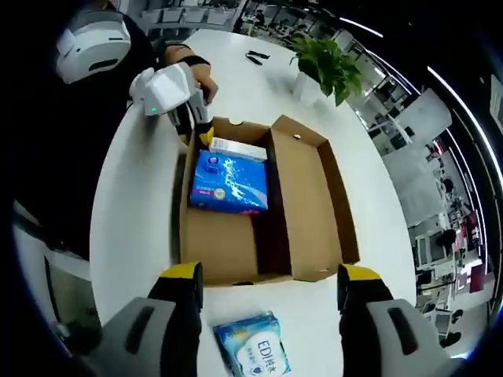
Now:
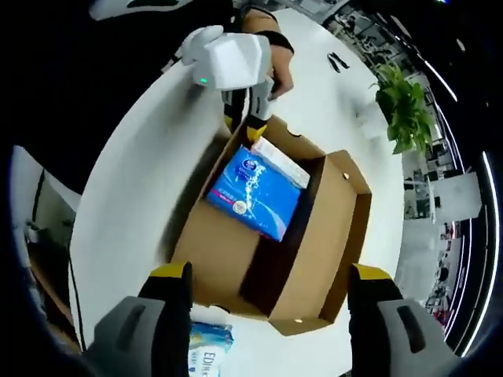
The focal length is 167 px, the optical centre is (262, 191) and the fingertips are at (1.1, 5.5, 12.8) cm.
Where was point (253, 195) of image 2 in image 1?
[226, 181]
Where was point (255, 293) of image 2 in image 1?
[270, 264]
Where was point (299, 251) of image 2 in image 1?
[284, 207]
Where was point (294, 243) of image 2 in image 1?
[278, 203]
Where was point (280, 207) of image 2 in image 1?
[252, 181]
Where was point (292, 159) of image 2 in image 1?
[245, 142]
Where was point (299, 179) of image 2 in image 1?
[257, 154]
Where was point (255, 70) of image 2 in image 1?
[185, 87]
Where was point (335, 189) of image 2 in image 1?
[292, 150]
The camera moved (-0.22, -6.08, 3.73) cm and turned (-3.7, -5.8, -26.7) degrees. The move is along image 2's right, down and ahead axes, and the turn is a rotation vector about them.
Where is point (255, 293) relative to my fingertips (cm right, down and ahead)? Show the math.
Match in image 1: (270, 264)
Lens distortion: too large to triangulate
Depth by eye ≈ 24.3 cm
Right of the camera ≈ -1.3 cm
Down from the camera ≈ 17.2 cm
From the fingertips = (right, down, depth) − fingertips = (-1.3, 17.2, 24.3) − (1.1, 5.5, 12.8) = (-2.4, 11.7, 11.5) cm
Would closing now pinch that exact spot? no
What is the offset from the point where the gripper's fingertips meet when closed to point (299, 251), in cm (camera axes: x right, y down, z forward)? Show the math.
Match in image 1: (284, 207)
Lens distortion: too large to triangulate
Depth by eye ≈ 22.8 cm
Right of the camera ≈ 5.4 cm
Down from the camera ≈ 8.8 cm
From the fingertips = (right, down, depth) − fingertips = (5.4, 8.8, 22.8) − (1.1, 5.5, 12.8) = (4.3, 3.3, 10.0) cm
Would closing now pinch that exact spot? no
